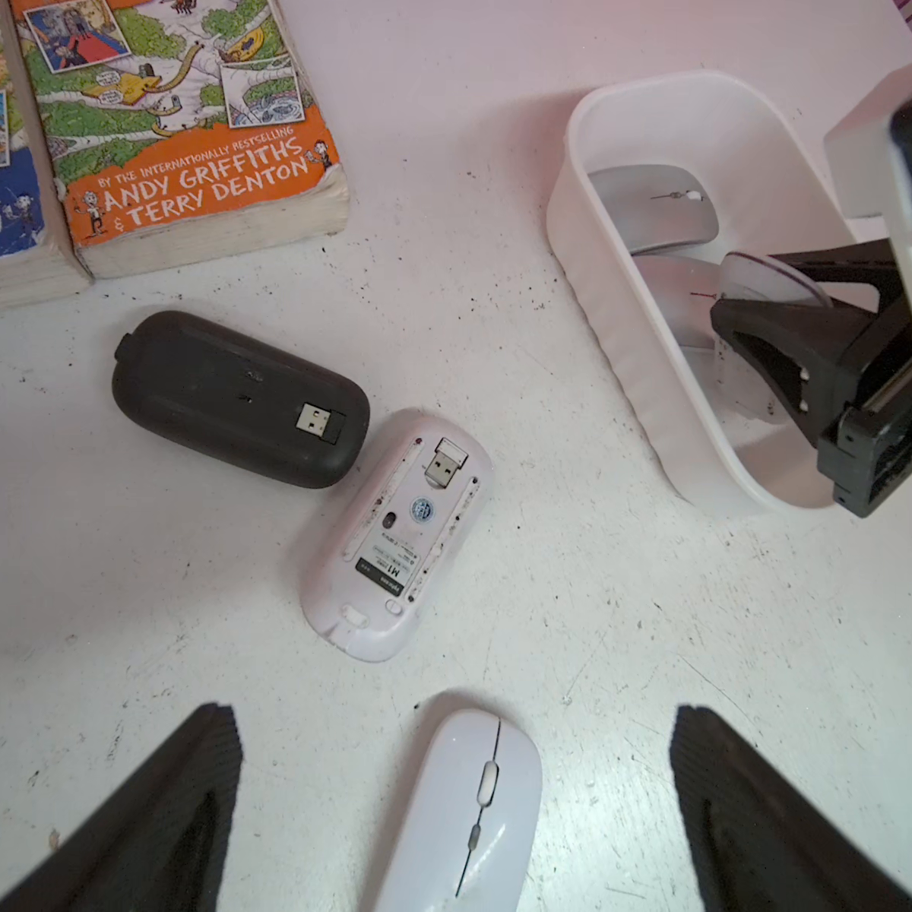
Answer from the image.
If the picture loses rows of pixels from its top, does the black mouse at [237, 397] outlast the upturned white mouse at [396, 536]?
no
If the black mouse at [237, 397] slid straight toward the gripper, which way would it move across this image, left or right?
right
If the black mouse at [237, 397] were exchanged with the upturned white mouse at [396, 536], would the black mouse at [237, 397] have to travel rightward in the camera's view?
yes
